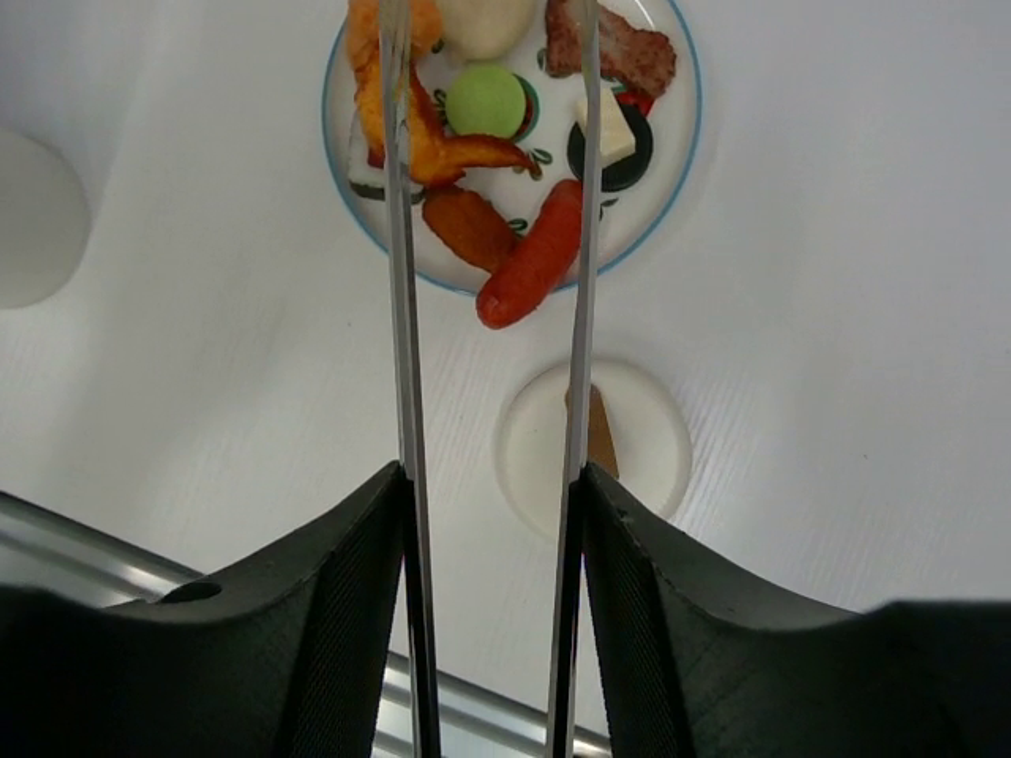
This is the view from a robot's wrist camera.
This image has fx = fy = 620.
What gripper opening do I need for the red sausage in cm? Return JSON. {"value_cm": 2.8}
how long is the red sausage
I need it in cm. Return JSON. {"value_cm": 8.3}
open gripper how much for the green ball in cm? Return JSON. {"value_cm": 4.4}
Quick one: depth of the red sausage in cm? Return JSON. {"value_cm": 30.7}
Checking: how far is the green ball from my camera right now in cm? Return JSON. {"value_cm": 33.7}
